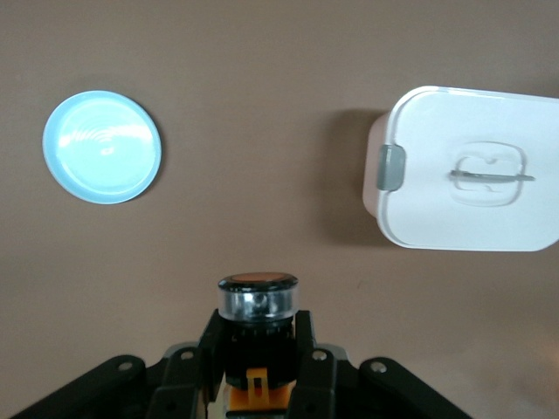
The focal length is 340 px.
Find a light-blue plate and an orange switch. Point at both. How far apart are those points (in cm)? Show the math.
Light-blue plate: pixel (102, 147), depth ≈ 57.1 cm
Orange switch: pixel (258, 301), depth ≈ 13.8 cm
Offset in the image plane ≈ 33.0 cm
Depth offset = 57.1 - 13.8 = 43.3 cm
Straight-line distance = sqrt(offset in the image plane^2 + depth offset^2) = sqrt(33.0^2 + 43.3^2) = 54.4 cm
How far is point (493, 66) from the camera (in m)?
0.63
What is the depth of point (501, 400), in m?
0.78
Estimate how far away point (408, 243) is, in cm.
51.0
